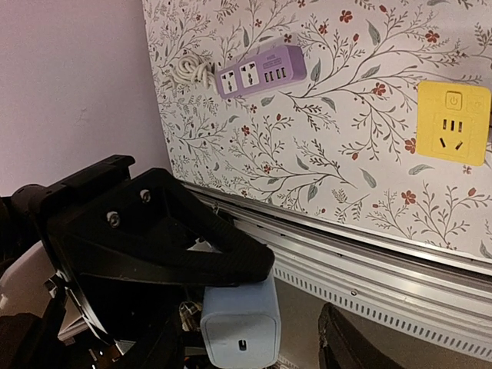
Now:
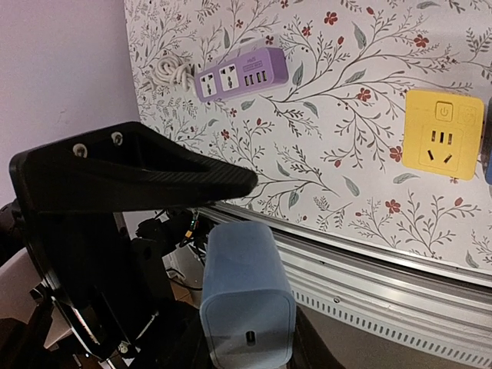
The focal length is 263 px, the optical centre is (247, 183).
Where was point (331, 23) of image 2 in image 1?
[346, 21]
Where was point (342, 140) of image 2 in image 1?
[359, 133]
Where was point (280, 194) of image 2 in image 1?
[300, 188]
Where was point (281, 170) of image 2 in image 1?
[301, 164]
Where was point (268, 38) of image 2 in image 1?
[286, 36]
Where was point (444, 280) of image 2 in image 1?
[459, 272]
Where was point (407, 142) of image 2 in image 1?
[420, 132]
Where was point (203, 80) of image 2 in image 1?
[224, 77]
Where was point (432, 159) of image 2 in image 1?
[444, 146]
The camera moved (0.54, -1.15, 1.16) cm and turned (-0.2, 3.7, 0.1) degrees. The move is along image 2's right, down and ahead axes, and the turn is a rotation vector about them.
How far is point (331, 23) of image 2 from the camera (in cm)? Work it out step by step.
Match in image 1: (346, 21)
Lens distortion: too large to triangulate
Estimated depth ~ 24.8 cm
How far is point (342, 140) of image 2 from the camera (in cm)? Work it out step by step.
Match in image 1: (359, 133)
Lens distortion: too large to triangulate
Estimated depth ~ 29.6 cm
